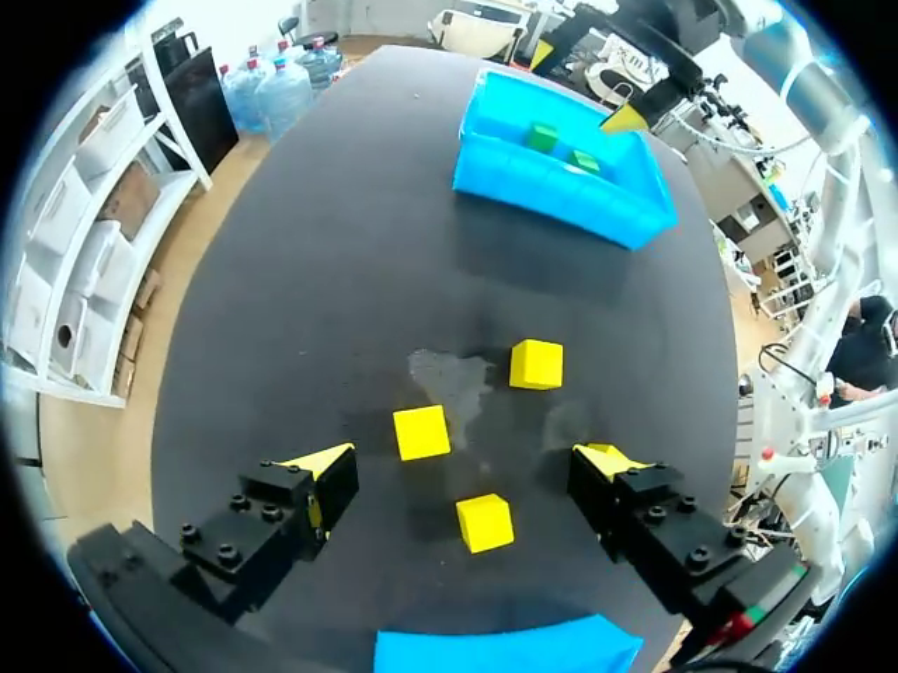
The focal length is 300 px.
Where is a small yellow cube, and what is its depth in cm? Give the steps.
Pixel: (423, 435)
Edges: (397, 436), (444, 429)
Size in the image = sqrt((444 - 397)**2 + (436 - 429)**2) = 48 px
Real size ~ 2.9 cm
Depth = focal length * real size / size in the image = 300 * 2.9 / 48 = 18.1 cm
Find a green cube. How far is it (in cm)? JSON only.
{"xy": [540, 139], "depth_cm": 27.1}
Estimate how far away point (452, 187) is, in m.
0.26
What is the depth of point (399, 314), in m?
0.22
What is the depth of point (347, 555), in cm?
16.2
